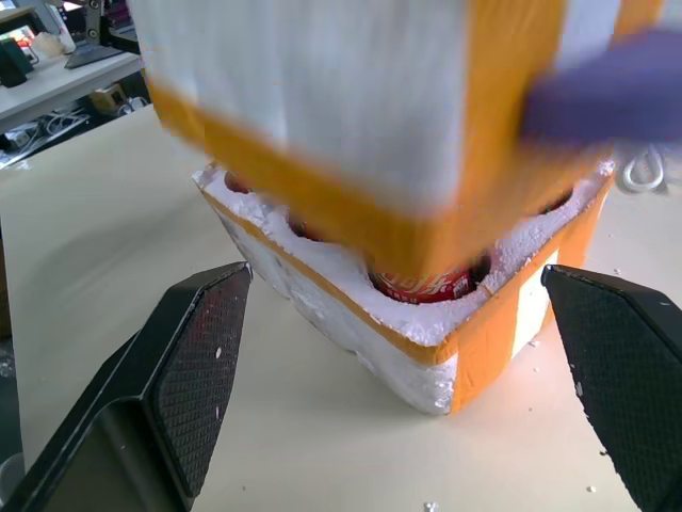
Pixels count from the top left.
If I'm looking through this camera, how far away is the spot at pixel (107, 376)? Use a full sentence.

The distance between the lens and the spot at pixel (107, 376) is 6.1 centimetres.

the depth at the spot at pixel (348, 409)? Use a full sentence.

The spot at pixel (348, 409) lies at roughly 27.2 centimetres from the camera.

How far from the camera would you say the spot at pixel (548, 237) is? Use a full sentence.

Seen from the camera, the spot at pixel (548, 237) lies at a depth of 21.2 centimetres.

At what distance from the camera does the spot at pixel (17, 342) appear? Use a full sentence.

The spot at pixel (17, 342) is at a depth of 39.9 centimetres.

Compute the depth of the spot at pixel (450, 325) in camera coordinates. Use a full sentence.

The distance from the camera to the spot at pixel (450, 325) is 18.9 centimetres.

